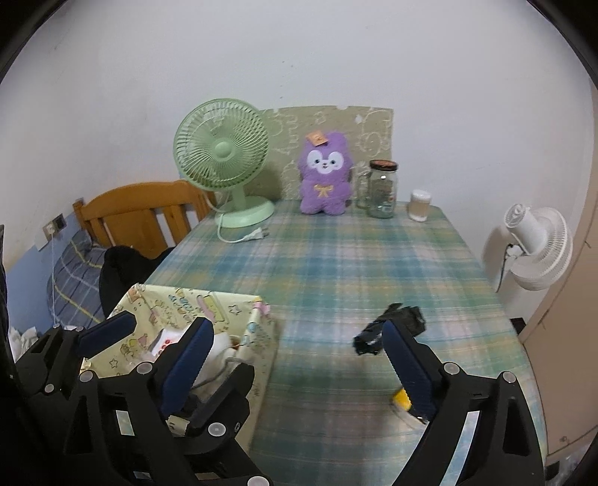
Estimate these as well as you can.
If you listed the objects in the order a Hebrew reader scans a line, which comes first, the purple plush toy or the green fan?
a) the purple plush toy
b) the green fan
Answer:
a
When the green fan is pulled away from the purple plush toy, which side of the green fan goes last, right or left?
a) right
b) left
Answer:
a
